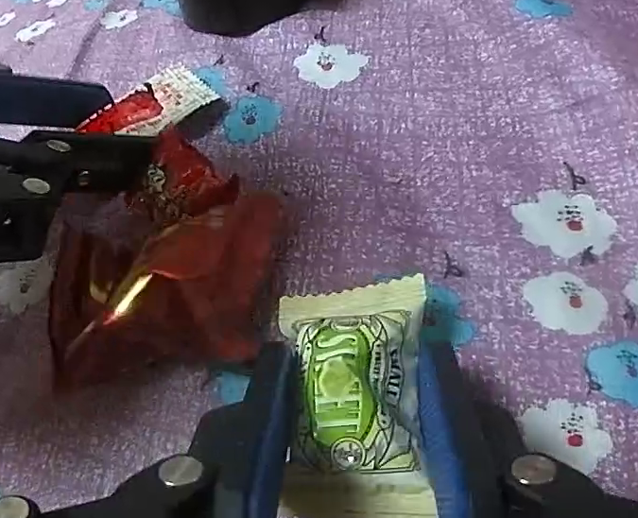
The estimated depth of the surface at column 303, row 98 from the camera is 0.198 meters.
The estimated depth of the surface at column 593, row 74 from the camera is 0.154 meters.
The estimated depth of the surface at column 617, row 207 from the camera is 0.145 meters.
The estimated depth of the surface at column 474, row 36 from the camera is 0.190 meters.
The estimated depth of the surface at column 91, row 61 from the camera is 0.242 meters.
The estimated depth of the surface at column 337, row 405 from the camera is 0.113 meters.
